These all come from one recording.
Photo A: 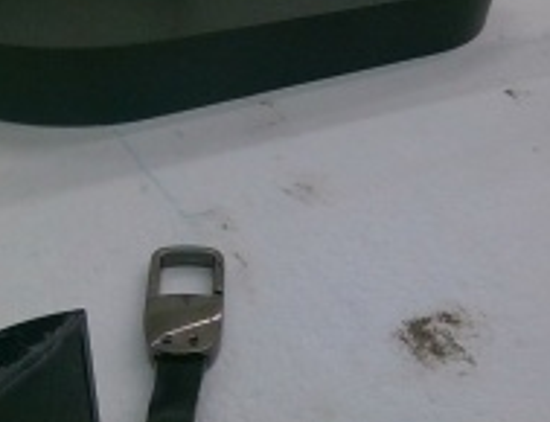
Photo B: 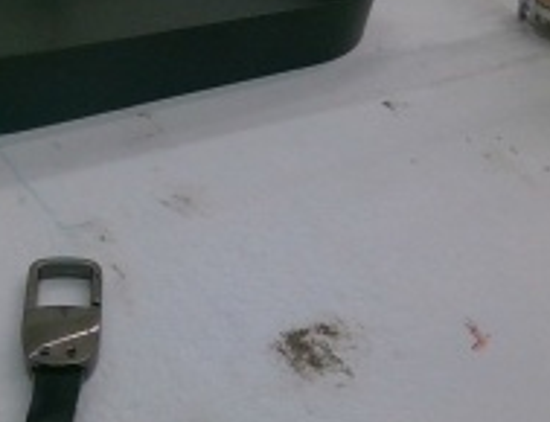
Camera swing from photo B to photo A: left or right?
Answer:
left
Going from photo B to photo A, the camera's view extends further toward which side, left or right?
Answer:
left
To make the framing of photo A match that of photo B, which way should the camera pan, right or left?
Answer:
right
